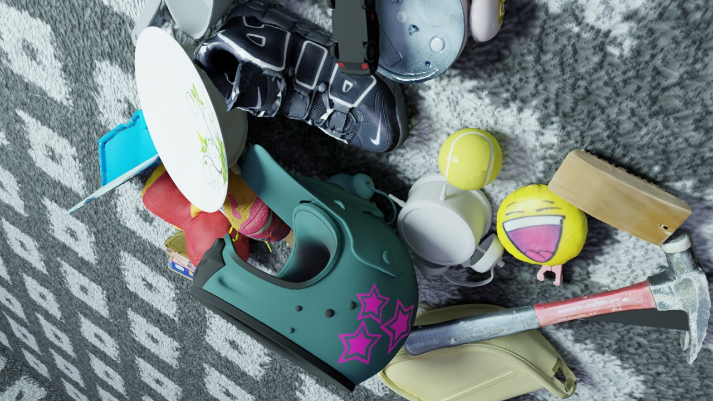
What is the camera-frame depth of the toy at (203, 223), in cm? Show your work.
Edge pixels: (153, 171), (246, 260)
Real span across the view ≈ 21.3 cm
Span in the image = √((246 - 153)² + (260 - 171)²) = 129 px
Focal length ≈ 510 px
Distance = focal length · real span / span in the image = 510 · 21.3 / 129 = 84.2 cm
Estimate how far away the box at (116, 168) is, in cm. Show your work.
Edge pixels: (63, 213), (157, 153)
Real span across the view ≈ 17.8 cm
Span in the image = √((157 - 63)² + (213 - 153)²) = 112 px
Distance = focal length · real span / span in the image = 510 · 17.8 / 112 = 81.1 cm
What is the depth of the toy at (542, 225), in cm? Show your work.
Edge pixels: (496, 225), (587, 225)
Real span across the view ≈ 9.8 cm
Span in the image = 587 - 496 = 91 px
Distance = focal length · real span / span in the image = 510 · 9.8 / 91 = 54.9 cm
